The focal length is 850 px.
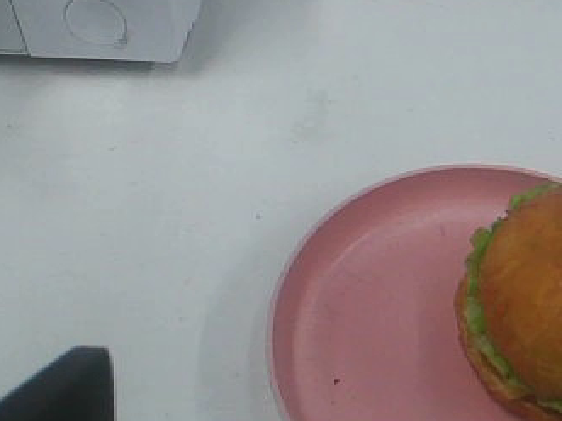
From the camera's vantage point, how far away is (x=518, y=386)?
1.095 ft

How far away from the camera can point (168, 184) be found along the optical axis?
1.577 feet

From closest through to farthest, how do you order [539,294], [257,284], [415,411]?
[539,294] → [415,411] → [257,284]

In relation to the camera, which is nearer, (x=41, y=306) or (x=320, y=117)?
(x=41, y=306)

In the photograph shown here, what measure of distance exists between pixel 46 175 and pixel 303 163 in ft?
0.466

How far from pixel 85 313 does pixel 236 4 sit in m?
0.259

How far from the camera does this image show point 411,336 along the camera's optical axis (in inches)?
15.49

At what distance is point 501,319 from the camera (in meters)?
0.322

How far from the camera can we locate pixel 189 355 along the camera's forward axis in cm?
40.6

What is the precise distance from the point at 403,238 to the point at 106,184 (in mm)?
170

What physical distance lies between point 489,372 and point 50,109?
314 millimetres

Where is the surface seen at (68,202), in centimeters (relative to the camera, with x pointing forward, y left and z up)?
(47.7, 11.4, 0.4)

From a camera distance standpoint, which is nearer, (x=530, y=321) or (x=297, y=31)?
(x=530, y=321)

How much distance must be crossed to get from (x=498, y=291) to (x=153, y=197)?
0.217 metres

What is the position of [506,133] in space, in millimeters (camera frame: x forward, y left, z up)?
(492, -134, 46)

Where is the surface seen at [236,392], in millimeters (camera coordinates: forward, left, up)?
(391, 20, -83)

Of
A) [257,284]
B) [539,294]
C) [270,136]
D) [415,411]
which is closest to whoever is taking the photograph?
[539,294]

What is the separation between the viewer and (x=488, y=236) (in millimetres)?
359

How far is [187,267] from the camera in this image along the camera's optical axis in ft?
1.447

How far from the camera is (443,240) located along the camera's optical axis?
0.428 metres

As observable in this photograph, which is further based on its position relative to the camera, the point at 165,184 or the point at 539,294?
the point at 165,184

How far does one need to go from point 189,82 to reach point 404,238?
0.187 m

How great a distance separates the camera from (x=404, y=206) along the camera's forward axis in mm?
434
